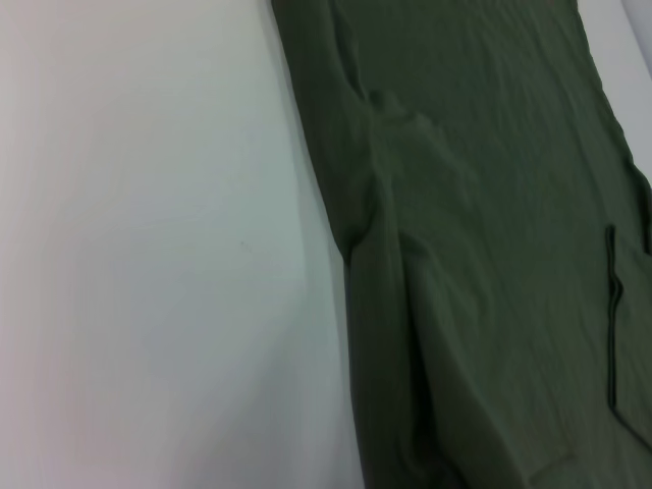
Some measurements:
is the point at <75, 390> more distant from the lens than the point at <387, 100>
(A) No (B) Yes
(A)
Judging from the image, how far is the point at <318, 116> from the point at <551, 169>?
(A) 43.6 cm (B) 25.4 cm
(B)
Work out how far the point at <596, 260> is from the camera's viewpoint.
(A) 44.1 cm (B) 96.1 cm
(A)
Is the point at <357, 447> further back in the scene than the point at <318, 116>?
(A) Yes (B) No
(B)
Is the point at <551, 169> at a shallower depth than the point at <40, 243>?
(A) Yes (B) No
(B)
